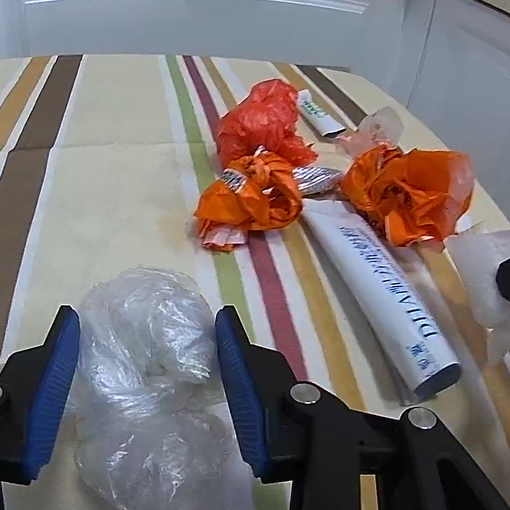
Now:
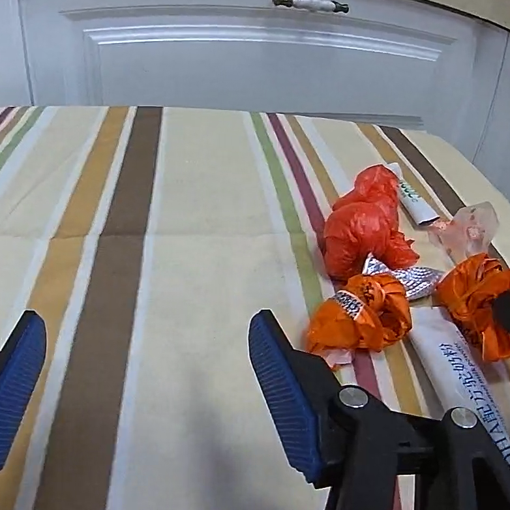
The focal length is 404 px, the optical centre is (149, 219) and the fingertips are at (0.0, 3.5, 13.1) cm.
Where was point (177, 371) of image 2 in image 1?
[71, 256]
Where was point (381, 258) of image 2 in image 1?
[277, 157]
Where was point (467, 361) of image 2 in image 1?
[376, 247]
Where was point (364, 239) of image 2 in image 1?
[253, 132]
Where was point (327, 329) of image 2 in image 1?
[210, 204]
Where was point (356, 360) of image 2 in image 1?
[250, 243]
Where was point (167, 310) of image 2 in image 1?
[66, 205]
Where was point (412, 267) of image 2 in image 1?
[311, 165]
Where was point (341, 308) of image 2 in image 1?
[224, 184]
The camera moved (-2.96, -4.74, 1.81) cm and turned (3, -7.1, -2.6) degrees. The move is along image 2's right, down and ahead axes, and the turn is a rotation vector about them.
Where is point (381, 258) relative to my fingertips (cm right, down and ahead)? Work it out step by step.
In image 1: (277, 157)
Lens distortion: too large to triangulate
Estimated depth ≈ 22.5 cm
Right of the camera ≈ 14.7 cm
Down from the camera ≈ 2.5 cm
Offset = (right, down, depth) - fingertips = (14.7, 2.5, 22.5) - (0.0, 3.5, 13.1) = (14.7, -1.0, 9.4) cm
Would closing now pinch that exact spot? no
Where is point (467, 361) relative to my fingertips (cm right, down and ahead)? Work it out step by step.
In image 1: (376, 247)
Lens distortion: too large to triangulate
Estimated depth ≈ 15.3 cm
Right of the camera ≈ 16.8 cm
Down from the camera ≈ 7.5 cm
Offset = (right, down, depth) - fingertips = (16.8, 7.5, 15.3) - (0.0, 3.5, 13.1) = (16.8, 4.0, 2.2) cm
Would closing now pinch that exact spot? no
